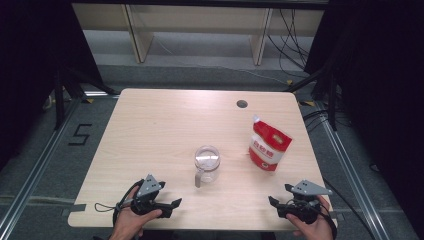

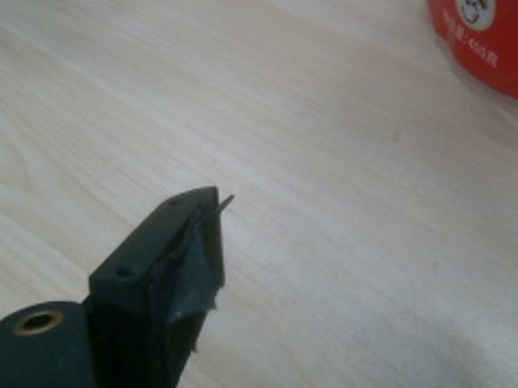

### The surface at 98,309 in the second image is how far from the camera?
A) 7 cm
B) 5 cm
A

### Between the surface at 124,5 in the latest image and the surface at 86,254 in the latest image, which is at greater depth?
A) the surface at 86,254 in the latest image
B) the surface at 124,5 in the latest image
B

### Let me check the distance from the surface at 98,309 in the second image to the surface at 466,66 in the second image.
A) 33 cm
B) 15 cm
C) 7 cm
B

